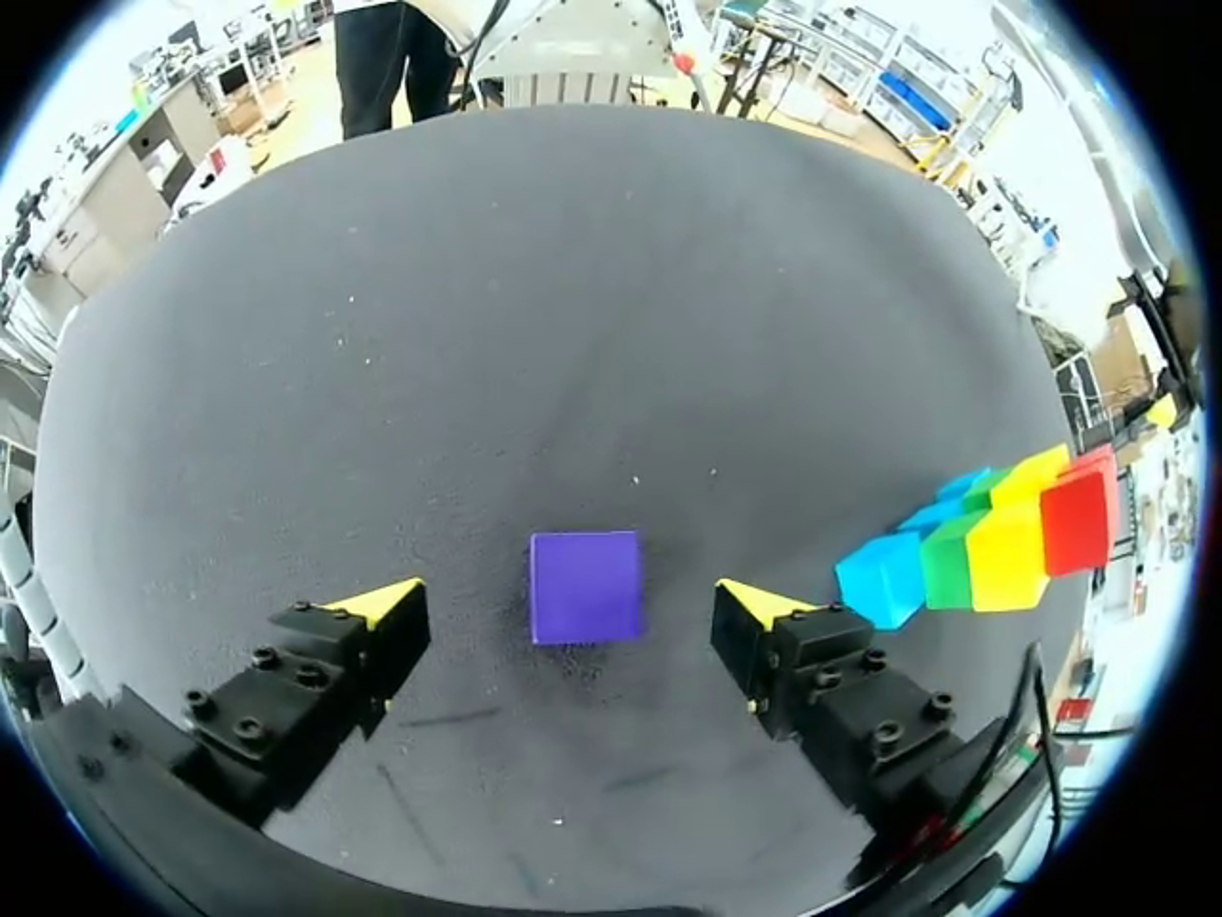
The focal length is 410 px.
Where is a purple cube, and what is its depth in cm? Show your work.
Pixel: (587, 585)
Opposite edges: (529, 588), (642, 588)
Size in the image = 642 − 529 = 113 px
Physical size ≈ 2.9 cm
Depth = focal length × physical size / size in the image = 410 × 2.9 / 113 = 10.5 cm
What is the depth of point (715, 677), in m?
0.120
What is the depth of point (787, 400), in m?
0.156
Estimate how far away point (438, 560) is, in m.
0.123
